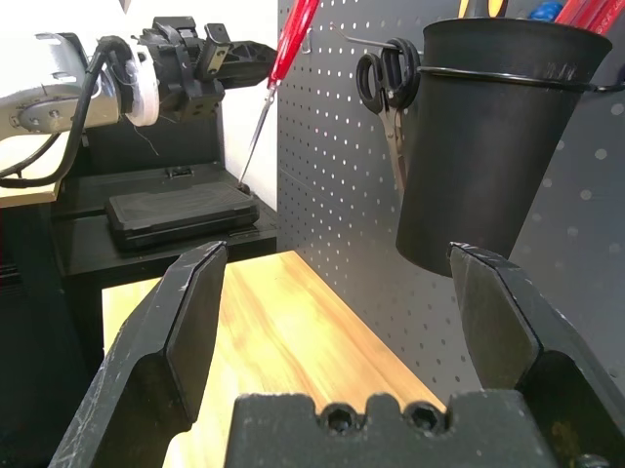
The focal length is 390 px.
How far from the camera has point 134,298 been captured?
1.641 feet

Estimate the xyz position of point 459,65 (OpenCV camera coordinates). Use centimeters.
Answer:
(6.7, -7.4, 17.1)

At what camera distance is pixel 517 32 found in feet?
0.51

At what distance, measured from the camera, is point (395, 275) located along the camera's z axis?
1.328ft

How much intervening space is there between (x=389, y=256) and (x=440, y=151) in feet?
0.77

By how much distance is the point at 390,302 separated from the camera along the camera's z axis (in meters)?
0.42

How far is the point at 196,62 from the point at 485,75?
0.618ft

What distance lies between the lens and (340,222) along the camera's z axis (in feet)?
1.61

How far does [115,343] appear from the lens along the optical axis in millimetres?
78

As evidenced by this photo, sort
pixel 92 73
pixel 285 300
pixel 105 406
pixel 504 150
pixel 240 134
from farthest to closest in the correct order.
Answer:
pixel 240 134
pixel 285 300
pixel 92 73
pixel 504 150
pixel 105 406

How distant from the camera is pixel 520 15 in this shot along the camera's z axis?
24.4 cm

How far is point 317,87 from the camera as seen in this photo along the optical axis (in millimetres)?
488

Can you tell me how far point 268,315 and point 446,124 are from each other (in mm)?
360

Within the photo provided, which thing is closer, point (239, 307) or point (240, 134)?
point (239, 307)

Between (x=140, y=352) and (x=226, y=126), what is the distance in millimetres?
1278

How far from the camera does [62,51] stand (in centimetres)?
22.5

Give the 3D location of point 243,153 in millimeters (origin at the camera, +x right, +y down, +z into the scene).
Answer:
(-193, -233, 1154)

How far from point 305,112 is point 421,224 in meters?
0.37

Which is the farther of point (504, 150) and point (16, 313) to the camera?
point (16, 313)

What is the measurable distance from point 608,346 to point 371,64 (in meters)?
0.27

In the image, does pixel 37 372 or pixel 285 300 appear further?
pixel 37 372

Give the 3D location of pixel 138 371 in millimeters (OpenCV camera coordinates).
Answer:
(-33, 27, 74)

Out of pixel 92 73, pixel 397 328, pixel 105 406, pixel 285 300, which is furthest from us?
pixel 285 300
